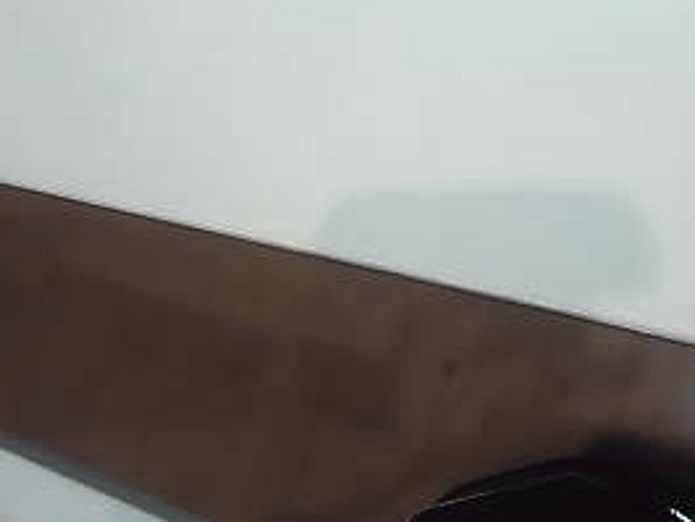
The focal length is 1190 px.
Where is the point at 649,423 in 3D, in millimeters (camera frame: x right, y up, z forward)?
(268, -143, 1079)

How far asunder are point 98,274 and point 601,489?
2.404ft

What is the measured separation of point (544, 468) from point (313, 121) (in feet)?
2.605

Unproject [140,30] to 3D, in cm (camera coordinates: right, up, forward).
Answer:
(-7.1, 7.9, 40.3)

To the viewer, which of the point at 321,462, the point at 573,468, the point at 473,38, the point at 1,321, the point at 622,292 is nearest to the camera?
the point at 622,292

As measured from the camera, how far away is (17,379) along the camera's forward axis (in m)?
1.545

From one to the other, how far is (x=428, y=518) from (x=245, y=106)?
2.436 ft

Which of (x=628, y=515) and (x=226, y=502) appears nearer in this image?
(x=628, y=515)

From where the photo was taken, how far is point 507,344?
116.9 centimetres

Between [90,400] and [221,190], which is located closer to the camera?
[221,190]

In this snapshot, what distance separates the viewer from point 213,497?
134.0cm

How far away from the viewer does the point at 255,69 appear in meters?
0.371

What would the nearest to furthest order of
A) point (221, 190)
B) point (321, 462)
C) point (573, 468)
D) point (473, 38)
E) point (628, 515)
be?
point (473, 38) < point (221, 190) < point (628, 515) < point (573, 468) < point (321, 462)

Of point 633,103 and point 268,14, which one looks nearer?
point 633,103

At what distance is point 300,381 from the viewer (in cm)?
129.8

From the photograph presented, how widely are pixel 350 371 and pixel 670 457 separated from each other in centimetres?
34.9

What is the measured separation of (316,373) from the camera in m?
1.289

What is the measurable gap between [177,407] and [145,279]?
16.3 centimetres

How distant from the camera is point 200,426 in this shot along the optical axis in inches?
53.80

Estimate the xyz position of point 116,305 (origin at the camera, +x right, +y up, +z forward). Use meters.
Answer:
(-0.280, -0.053, 1.469)

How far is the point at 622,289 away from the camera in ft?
0.968

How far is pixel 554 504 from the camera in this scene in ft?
3.339

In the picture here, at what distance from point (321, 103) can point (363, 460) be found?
3.016 ft
